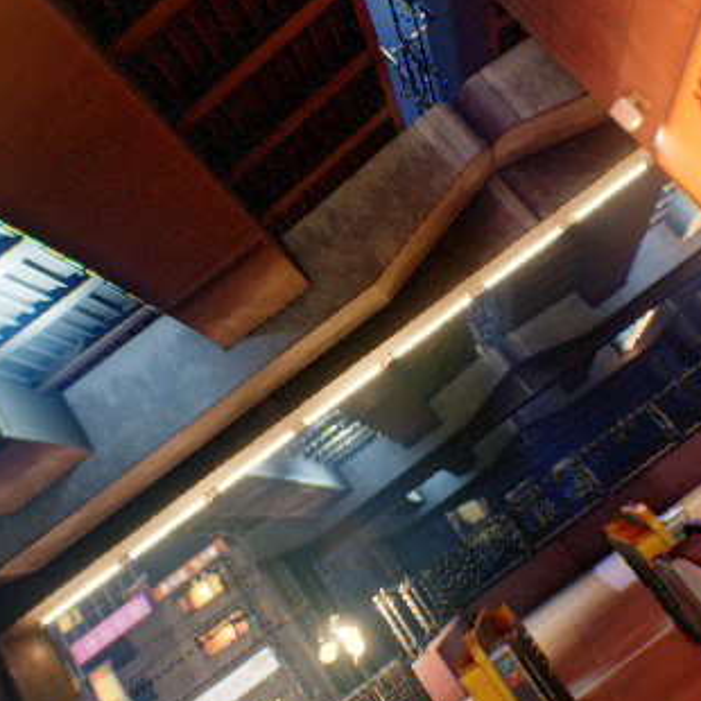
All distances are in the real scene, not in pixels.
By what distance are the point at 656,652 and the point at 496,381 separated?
93.0 ft

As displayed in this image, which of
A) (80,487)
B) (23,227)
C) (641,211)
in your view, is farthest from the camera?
(641,211)

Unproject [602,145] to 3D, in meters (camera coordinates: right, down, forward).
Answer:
(5.31, -4.32, 14.92)

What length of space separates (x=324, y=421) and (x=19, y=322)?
1735 cm

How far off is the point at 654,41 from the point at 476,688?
7829 mm

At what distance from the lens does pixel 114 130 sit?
819cm

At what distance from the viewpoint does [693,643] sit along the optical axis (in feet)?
20.7

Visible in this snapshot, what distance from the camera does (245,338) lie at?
14.3 metres

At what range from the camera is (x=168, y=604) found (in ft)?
160

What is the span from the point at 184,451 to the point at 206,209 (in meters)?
6.49

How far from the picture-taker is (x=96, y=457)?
1451cm

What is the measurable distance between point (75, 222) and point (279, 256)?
4.25 metres

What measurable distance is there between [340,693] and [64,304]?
27.4 meters

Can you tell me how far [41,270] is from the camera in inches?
465

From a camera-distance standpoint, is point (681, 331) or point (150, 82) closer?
point (150, 82)

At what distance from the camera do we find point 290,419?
15.6 m

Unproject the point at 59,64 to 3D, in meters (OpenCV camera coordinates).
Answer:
(-2.83, -2.81, 7.12)

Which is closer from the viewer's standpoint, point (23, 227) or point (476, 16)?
point (23, 227)

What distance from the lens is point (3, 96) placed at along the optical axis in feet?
23.1

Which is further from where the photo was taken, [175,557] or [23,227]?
[175,557]

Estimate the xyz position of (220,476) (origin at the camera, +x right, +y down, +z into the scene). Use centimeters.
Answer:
(-281, 270, 1590)

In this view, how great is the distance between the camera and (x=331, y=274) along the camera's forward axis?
1418 centimetres

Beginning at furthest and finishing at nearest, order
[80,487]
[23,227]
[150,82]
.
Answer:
[80,487], [150,82], [23,227]
